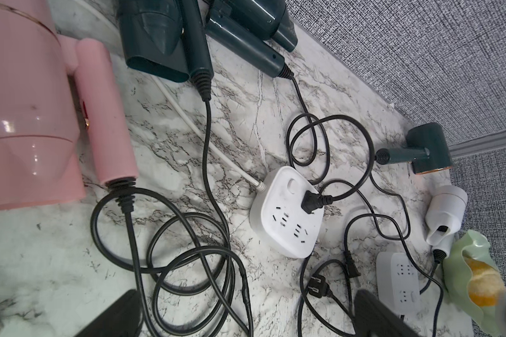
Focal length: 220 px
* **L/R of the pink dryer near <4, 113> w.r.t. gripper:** Left.
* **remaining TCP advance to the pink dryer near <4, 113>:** 0.073 metres.
